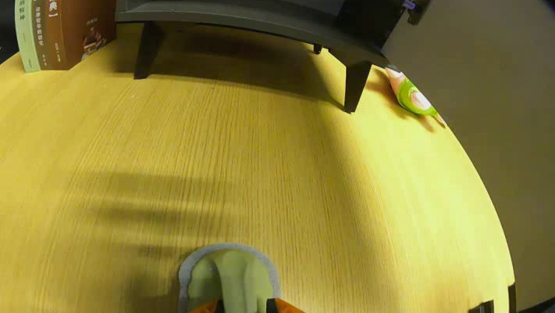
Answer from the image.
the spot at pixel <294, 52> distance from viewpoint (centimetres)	52.0
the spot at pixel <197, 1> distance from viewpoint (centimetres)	28.8
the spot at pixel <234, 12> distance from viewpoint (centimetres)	26.5
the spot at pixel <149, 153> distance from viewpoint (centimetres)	22.5
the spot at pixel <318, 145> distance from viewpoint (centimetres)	31.1
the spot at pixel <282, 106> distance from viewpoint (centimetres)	34.6
